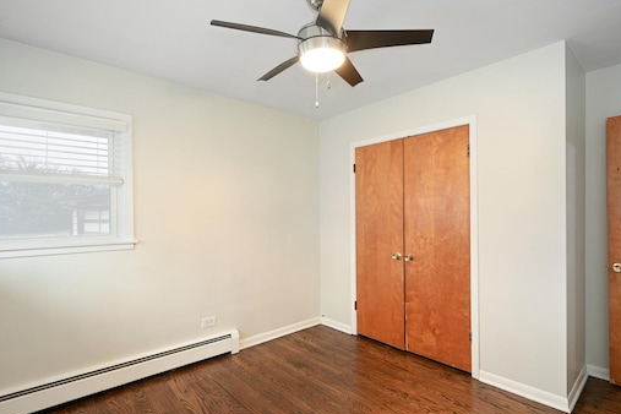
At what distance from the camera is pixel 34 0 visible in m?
1.89

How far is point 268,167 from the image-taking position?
3598mm

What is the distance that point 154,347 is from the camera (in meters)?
2.79

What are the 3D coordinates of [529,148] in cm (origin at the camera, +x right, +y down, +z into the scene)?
(161, -42, 232)

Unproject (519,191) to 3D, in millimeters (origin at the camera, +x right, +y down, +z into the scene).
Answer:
(1574, -111, 2371)

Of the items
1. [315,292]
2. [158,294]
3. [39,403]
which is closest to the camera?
[39,403]

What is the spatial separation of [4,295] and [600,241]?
445 centimetres

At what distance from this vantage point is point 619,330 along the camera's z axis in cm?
236

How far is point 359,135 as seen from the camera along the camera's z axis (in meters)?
3.58

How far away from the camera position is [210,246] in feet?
10.3

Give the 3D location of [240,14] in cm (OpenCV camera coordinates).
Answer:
(-40, -112, 196)

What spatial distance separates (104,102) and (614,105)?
4041 mm

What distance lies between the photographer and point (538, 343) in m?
2.25

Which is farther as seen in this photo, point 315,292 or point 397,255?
point 315,292

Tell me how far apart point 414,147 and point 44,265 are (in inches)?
123

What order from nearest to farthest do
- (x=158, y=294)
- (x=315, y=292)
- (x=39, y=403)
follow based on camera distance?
(x=39, y=403), (x=158, y=294), (x=315, y=292)

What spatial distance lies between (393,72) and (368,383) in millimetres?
2550

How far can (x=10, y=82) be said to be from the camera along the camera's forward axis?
2.30m

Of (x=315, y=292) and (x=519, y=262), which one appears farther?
(x=315, y=292)

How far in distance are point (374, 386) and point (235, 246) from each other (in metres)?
1.82

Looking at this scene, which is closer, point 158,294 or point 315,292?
point 158,294

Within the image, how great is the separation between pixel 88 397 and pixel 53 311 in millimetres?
706

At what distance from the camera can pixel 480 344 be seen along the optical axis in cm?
255
